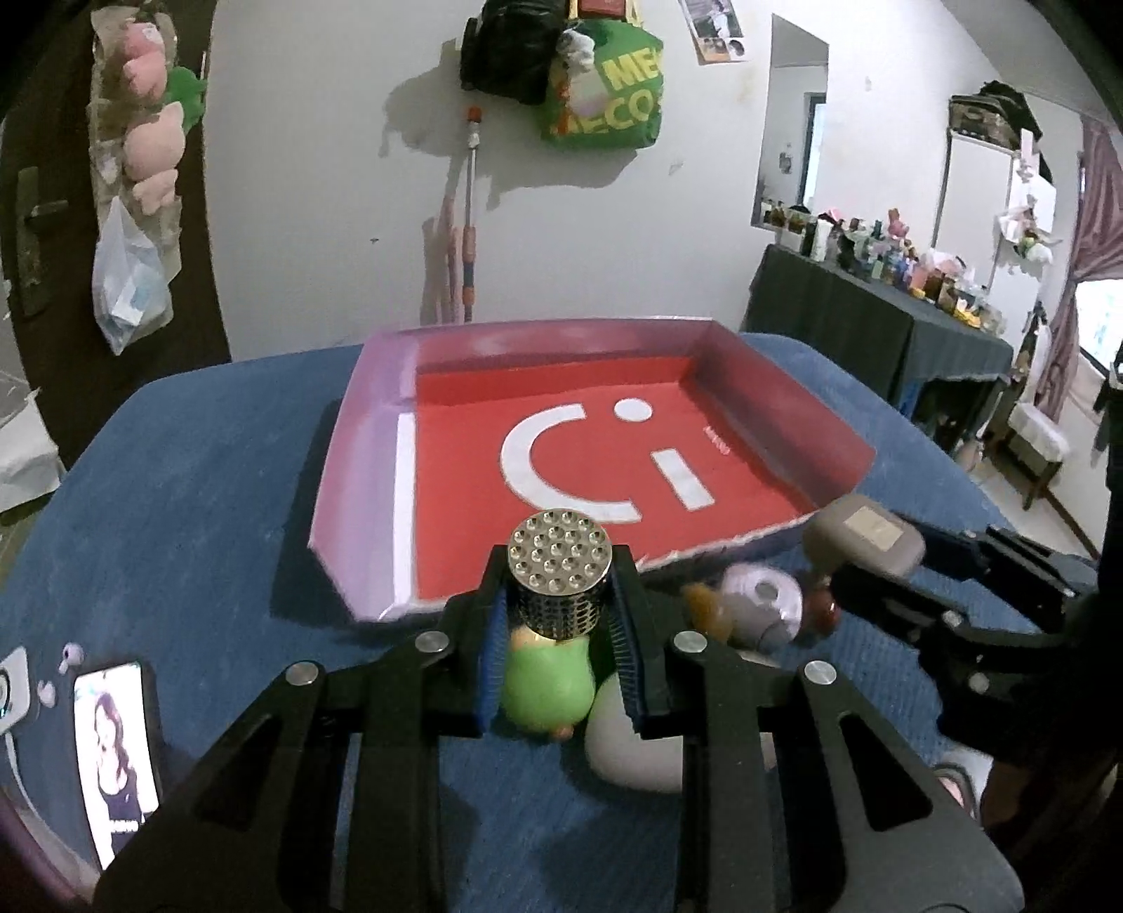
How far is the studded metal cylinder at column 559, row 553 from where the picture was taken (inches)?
4.1 inches
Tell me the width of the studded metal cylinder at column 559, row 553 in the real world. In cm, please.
2.3 centimeters
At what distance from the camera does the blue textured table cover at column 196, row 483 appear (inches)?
10.0 inches
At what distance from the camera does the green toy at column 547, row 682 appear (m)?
0.151 meters
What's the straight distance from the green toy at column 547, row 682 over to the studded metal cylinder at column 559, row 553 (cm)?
8.0 centimeters
